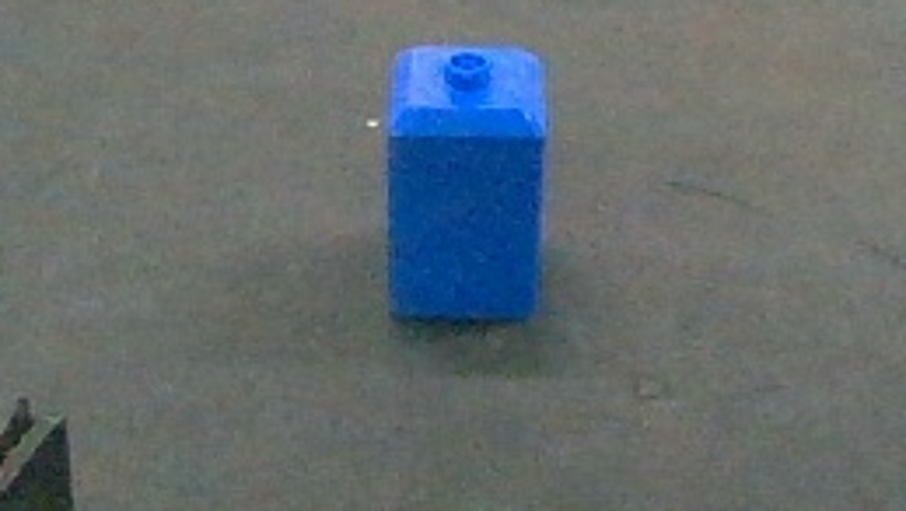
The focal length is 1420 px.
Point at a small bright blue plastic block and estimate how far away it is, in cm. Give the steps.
Location: (466, 183)
Endpoints: (465, 47), (465, 320)
Size in pixels = 320 − 47 = 273 px
Actual size ≈ 8.3 cm
Distance from the camera = focal length × actual size / size in pixels = 1420 × 8.3 / 273 = 43.2 cm
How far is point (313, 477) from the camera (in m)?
0.374
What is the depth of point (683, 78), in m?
0.565
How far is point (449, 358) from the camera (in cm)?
41.5
